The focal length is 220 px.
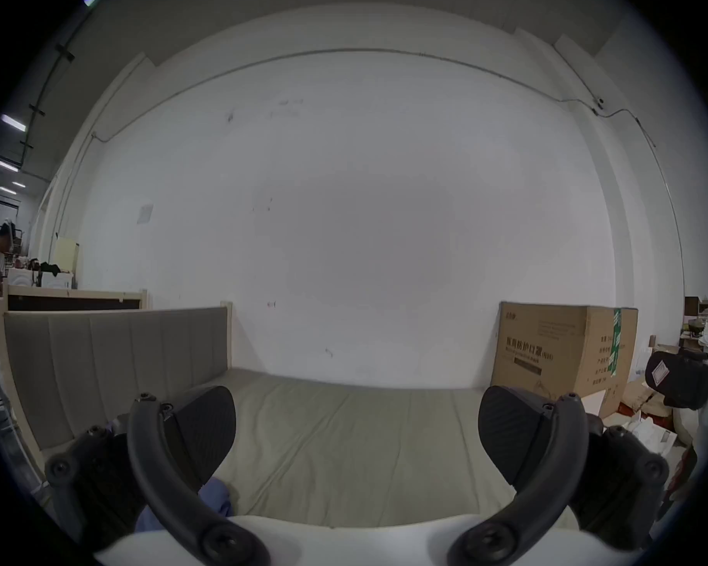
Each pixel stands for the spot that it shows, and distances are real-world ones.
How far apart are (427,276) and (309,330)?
669mm

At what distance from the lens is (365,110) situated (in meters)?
1.187

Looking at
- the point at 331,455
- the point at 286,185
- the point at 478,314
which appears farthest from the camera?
the point at 286,185

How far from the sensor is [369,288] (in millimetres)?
1107

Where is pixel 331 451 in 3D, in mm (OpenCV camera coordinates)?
(-67, 492, 519)

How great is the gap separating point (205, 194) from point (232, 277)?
2.187ft

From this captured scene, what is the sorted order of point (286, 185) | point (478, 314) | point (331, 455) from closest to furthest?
point (331, 455) < point (478, 314) < point (286, 185)

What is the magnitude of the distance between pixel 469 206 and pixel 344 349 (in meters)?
1.051

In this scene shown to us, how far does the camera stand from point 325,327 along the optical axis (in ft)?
3.631

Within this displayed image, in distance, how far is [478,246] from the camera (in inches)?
42.63

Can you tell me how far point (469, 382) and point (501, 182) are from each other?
122.9 centimetres

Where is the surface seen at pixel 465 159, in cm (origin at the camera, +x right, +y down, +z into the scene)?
(68.7, -77.1, 111.6)

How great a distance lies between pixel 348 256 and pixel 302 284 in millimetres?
277

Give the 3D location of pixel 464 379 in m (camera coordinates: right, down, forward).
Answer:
(0.611, 0.532, 1.040)

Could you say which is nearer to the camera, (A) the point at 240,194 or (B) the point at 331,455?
(B) the point at 331,455

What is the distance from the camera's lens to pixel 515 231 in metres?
1.067

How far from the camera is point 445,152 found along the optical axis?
1.129 meters

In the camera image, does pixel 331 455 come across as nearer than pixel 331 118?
Yes

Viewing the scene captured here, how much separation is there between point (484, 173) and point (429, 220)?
531 millimetres

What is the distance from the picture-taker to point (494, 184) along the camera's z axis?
1092mm

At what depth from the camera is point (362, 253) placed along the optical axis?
1.120m

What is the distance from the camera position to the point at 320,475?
411 mm
